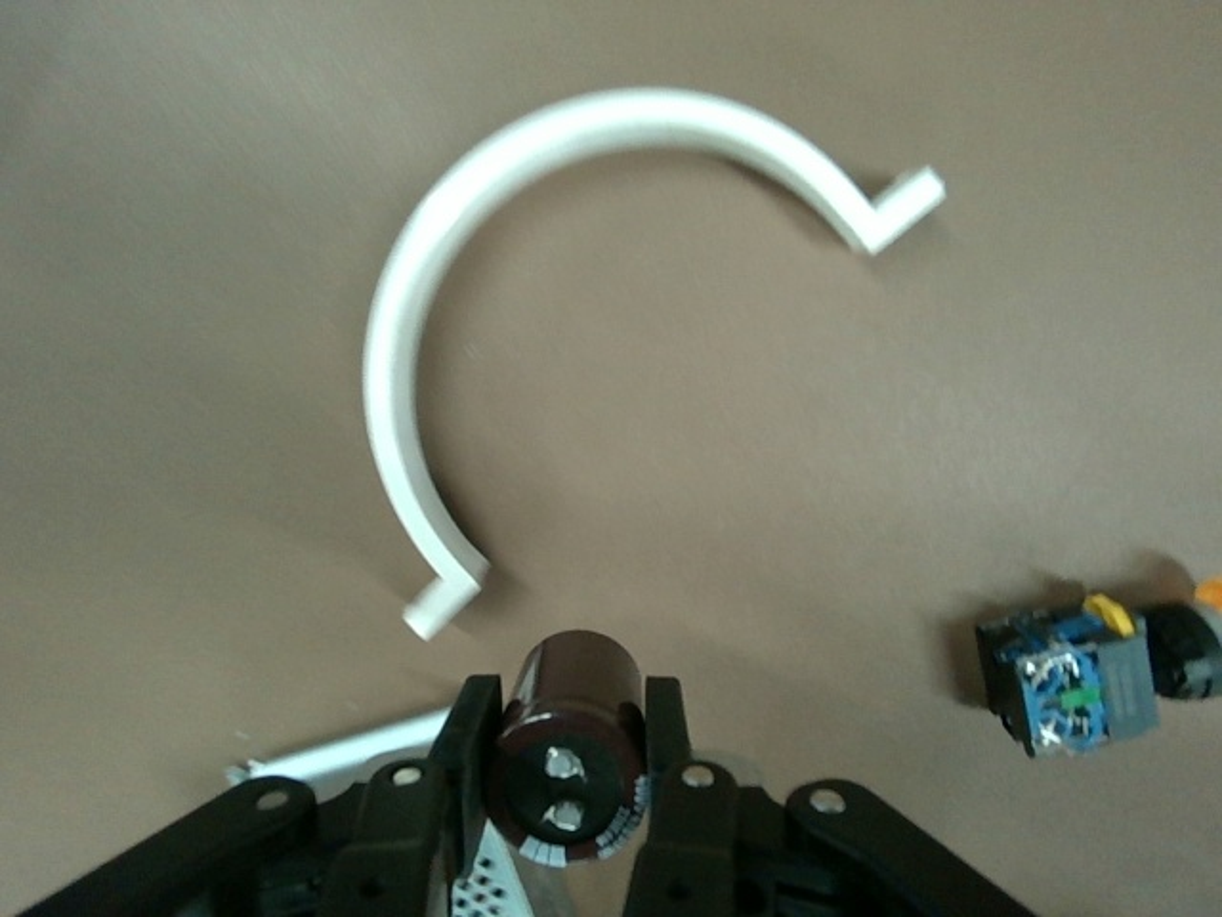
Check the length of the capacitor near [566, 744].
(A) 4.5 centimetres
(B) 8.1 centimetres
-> (A)
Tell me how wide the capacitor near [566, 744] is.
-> 2.7 centimetres
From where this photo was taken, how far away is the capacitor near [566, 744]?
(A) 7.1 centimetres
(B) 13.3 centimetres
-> (B)
